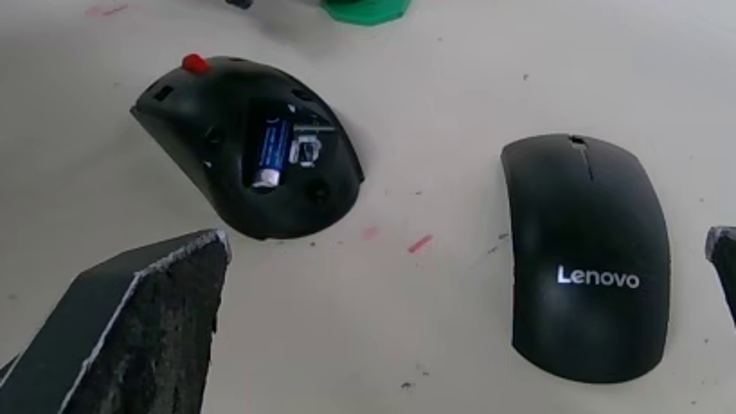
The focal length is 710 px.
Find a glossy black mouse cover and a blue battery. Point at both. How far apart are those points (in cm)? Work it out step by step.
Glossy black mouse cover: at (591, 240), depth ≈ 23.4 cm
Blue battery: at (276, 141), depth ≈ 26.0 cm
Gap across the image ≈ 11.5 cm
Depth gap = 26.0 - 23.4 = 2.6 cm
Total distance = √(gap across the image² + depth gap²) = √(11.5² + 2.6²) = 11.8 cm
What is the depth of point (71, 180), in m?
0.290
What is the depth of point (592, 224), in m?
0.238
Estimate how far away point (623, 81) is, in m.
0.341
